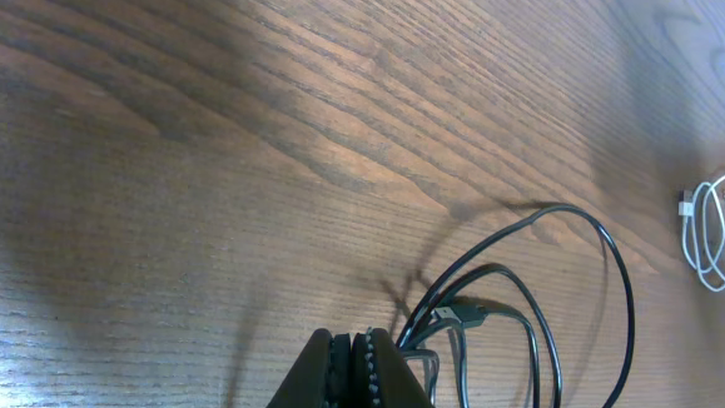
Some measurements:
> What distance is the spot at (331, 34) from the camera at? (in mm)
About 203 mm
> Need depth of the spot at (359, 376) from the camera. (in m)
About 0.078 m
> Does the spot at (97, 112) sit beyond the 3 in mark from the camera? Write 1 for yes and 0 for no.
1
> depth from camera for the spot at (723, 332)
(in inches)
About 19.5 in
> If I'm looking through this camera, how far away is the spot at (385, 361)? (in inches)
About 3.0 in
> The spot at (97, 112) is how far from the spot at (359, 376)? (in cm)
About 13.8 cm
